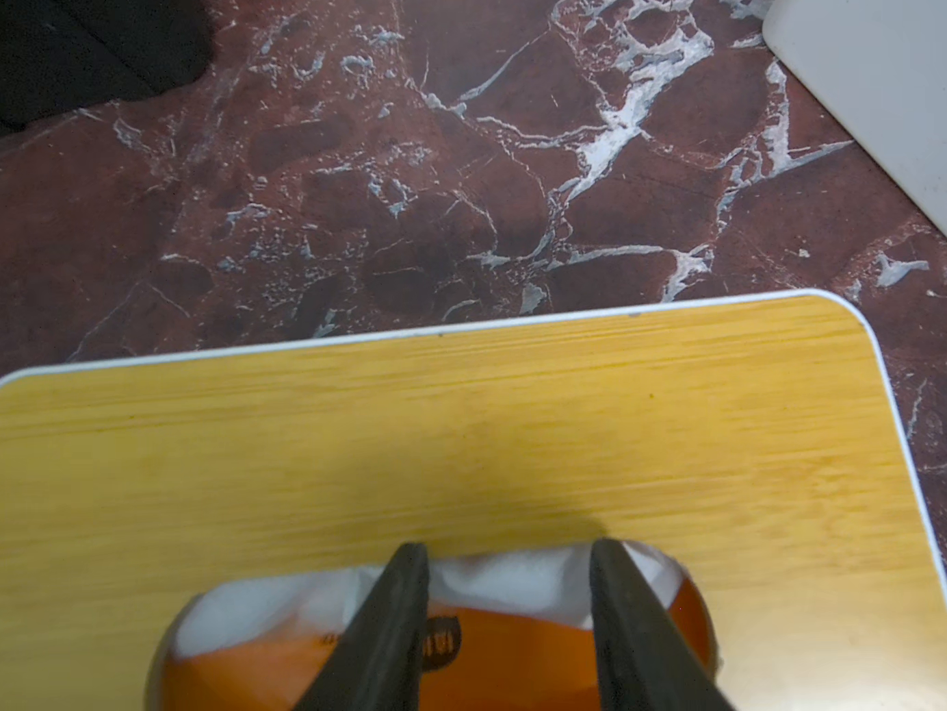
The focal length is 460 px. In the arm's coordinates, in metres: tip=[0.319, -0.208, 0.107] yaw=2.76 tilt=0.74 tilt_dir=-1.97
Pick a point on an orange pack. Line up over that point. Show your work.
Orange pack: pixel (493, 664)
Spot straight below the gripper: (508, 558)
Offset right in the image ≈ -0.004 m
Offset up in the image ≈ -0.020 m
Image right, in the arm's axes = (cos(yaw), sin(yaw)) = (cos(2.76), sin(2.76)) = (-0.928, 0.372)
Image up, in the arm's axes = (-sin(yaw), cos(yaw)) = (-0.372, -0.928)
Move = offset right · image right + offset up · image up = -0.004 · (-0.928, 0.372) + (-0.020) · (-0.372, -0.928) = (0.011, 0.017) m
Target = tip + move = (0.319, -0.208) + (0.011, 0.017) = (0.330, -0.191) m
Distance to move = √(0.011² + 0.017²) = 0.02025 m
Lined up before the move (within 0.02 m)? 0.02025 ≥ 0.02, so no
